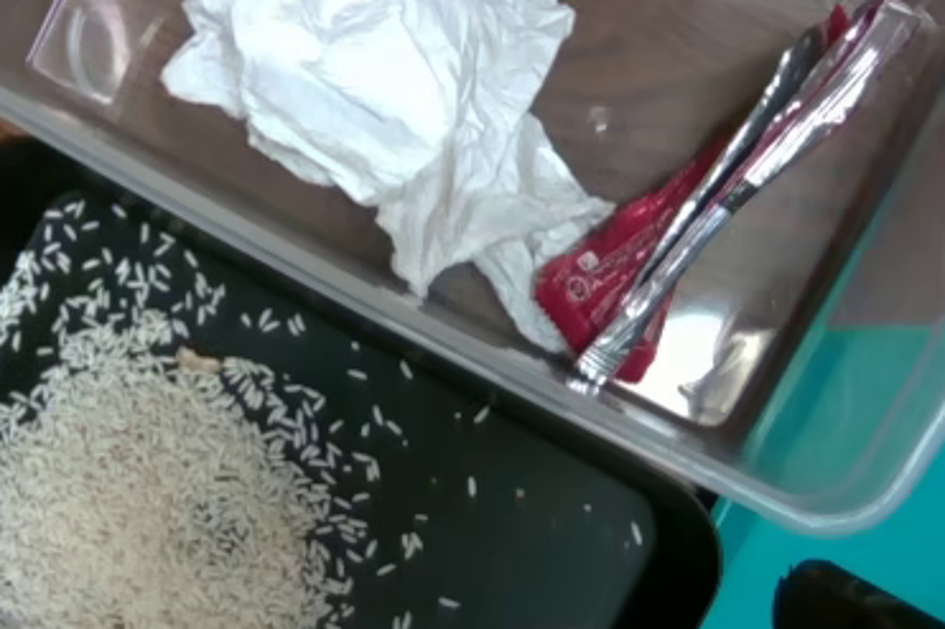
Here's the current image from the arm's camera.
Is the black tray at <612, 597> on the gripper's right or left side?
right

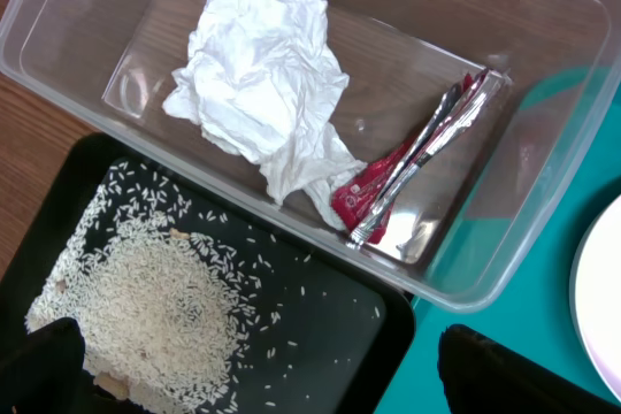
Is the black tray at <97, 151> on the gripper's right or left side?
left

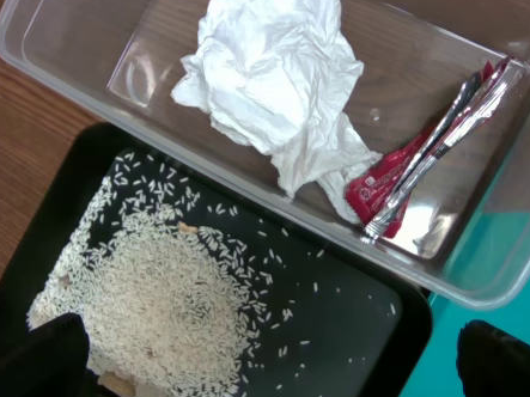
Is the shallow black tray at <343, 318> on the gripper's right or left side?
right

